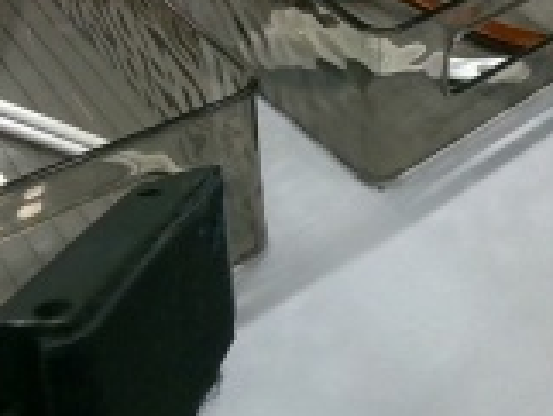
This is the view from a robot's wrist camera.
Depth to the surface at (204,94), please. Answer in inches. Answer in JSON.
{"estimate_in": 11.0}

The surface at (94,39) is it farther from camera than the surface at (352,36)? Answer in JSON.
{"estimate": true}

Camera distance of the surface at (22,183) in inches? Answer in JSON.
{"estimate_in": 8.2}

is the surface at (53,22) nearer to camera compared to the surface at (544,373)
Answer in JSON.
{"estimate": false}

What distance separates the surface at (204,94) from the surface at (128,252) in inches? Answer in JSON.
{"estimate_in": 8.1}

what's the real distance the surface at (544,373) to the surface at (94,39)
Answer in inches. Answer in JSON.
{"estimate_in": 10.1}

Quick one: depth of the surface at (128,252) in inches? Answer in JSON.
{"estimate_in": 3.2}

